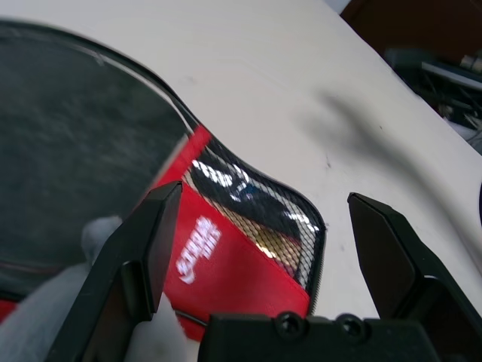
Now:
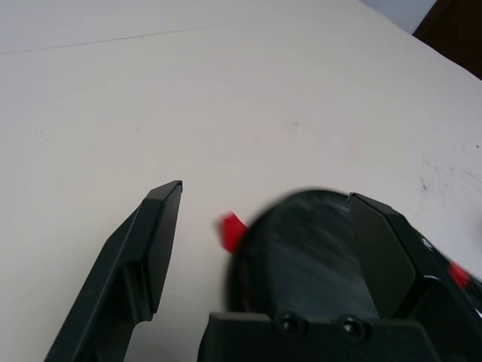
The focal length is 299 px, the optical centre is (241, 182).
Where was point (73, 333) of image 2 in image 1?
on the gripper
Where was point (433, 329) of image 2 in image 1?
on the gripper
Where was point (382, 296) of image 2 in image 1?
on the gripper
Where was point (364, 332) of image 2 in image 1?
on the gripper
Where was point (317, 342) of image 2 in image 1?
on the gripper
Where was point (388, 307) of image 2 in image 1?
on the gripper
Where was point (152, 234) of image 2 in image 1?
on the gripper
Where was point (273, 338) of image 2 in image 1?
on the gripper
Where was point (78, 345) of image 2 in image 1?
on the gripper
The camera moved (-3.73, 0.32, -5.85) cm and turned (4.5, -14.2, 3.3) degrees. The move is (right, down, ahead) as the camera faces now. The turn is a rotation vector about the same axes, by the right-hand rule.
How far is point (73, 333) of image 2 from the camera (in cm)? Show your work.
Same point in image 1: it moves with the camera, so can't triangulate
Estimated depth ≈ 5.9 cm
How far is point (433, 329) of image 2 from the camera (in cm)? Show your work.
Same point in image 1: it moves with the camera, so can't triangulate
Estimated depth ≈ 7.8 cm
